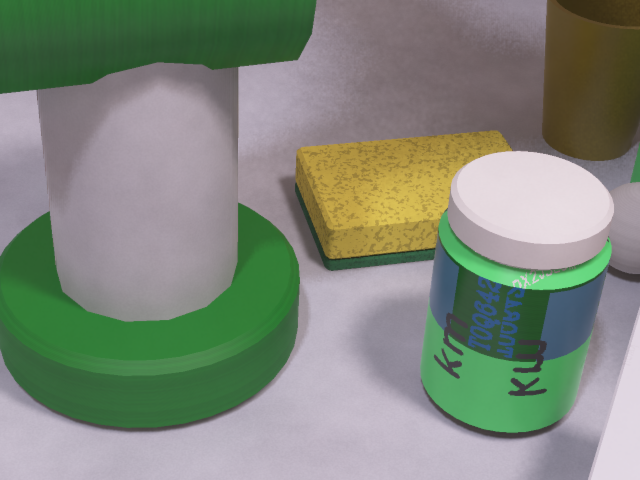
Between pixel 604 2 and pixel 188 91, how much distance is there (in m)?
0.316

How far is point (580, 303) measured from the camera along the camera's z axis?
1.358ft

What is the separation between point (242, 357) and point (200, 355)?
0.059 feet

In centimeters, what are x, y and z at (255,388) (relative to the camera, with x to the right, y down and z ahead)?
(-2.6, 5.9, 45.6)

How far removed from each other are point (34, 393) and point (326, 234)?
149 millimetres

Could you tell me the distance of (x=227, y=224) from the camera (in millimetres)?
444

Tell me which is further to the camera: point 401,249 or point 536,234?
point 401,249

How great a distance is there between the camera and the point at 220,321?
446 millimetres

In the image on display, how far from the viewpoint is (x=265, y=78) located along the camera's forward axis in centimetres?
67.9

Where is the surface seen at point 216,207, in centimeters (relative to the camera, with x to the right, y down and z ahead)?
(-3.9, -1.2, 43.2)

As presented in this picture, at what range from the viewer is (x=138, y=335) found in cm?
43.7

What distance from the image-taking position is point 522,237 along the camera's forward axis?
1.297 ft

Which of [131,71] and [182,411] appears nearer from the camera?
[131,71]

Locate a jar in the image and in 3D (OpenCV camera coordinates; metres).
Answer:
[515, 290], at (0.069, 0.018, 0.405)

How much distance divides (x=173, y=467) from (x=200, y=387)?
0.031 m

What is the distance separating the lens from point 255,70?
2.252 feet

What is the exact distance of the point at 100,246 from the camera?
0.425 metres
